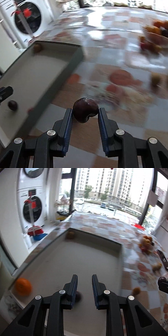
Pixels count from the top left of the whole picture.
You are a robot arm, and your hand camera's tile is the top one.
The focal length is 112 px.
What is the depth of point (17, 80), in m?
0.297
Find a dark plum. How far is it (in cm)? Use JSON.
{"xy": [85, 109], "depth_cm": 11.6}
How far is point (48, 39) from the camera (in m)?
0.406
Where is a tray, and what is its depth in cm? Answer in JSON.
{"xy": [51, 76], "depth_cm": 27.3}
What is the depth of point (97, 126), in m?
0.180
